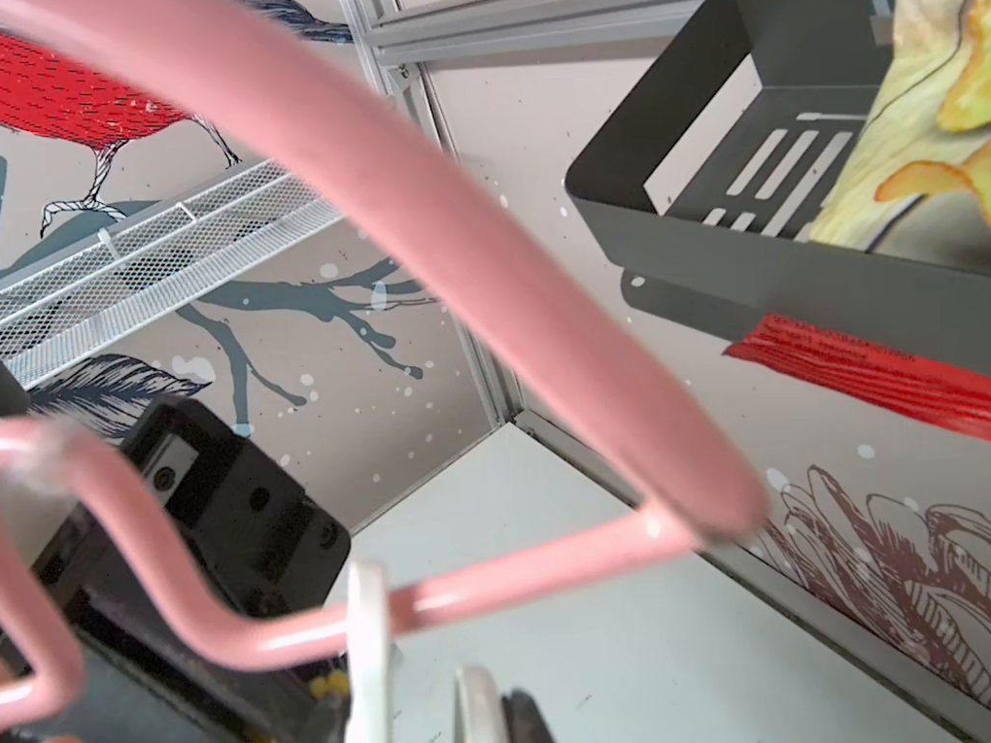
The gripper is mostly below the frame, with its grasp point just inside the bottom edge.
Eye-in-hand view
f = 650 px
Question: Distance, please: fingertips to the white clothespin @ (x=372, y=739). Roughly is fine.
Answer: About 3 cm

